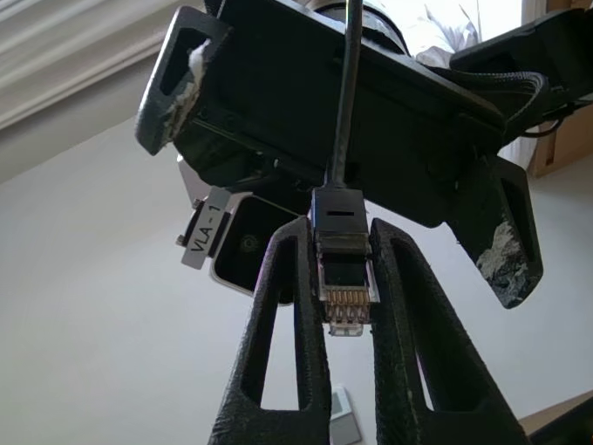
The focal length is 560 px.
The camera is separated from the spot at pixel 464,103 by nine inches.
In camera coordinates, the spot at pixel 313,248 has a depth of five inches.
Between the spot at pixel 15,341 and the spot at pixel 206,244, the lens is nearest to the spot at pixel 206,244.
